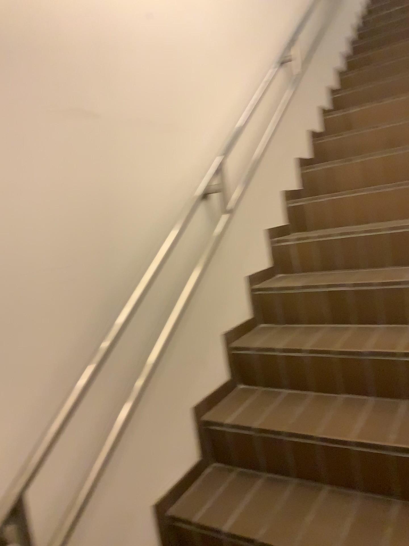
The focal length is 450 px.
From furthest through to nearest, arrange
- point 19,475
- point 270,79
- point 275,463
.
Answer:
point 270,79 > point 275,463 > point 19,475

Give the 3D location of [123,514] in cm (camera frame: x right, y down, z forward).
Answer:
(-23, 70, 129)

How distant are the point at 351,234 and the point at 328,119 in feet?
4.53

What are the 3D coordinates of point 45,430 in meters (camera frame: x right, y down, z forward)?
(-0.36, 0.37, 1.02)

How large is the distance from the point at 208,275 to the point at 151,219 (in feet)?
1.28

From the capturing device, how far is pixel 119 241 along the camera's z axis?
1.37 metres

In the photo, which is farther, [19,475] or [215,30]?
[215,30]

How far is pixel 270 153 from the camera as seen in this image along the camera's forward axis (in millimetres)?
2408

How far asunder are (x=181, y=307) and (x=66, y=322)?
0.49 m

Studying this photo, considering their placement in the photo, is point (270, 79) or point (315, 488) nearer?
point (315, 488)

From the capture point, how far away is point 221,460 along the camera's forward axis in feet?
5.31

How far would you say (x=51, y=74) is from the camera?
3.87ft

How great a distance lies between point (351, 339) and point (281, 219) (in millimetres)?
932

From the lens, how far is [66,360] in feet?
3.75

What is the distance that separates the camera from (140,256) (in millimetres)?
1456

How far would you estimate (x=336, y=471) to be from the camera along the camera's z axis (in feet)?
4.54

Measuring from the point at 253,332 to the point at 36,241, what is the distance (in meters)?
1.09

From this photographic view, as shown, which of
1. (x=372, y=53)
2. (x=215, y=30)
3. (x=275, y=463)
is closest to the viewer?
(x=275, y=463)

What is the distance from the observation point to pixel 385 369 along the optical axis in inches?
59.8

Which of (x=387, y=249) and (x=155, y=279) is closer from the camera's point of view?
(x=155, y=279)

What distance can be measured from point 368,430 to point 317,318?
63cm

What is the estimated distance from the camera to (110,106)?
137cm

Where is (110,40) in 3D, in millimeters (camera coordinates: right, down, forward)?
(-284, -693, 1387)
